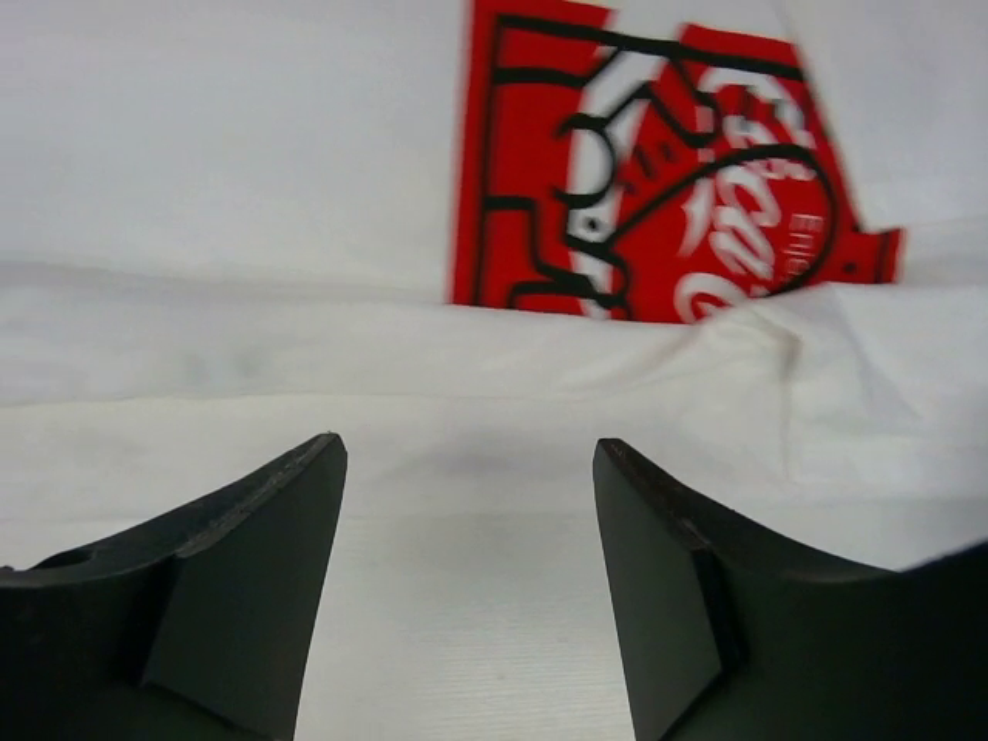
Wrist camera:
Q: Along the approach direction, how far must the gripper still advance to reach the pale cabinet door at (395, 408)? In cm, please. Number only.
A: not in view
